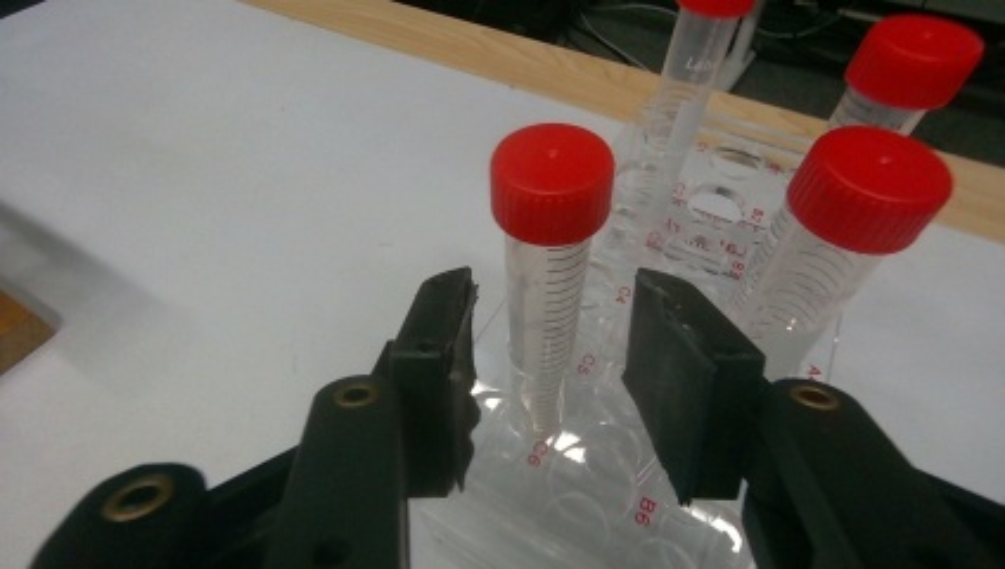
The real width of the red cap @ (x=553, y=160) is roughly 2 cm.
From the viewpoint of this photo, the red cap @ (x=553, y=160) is 8 cm away.
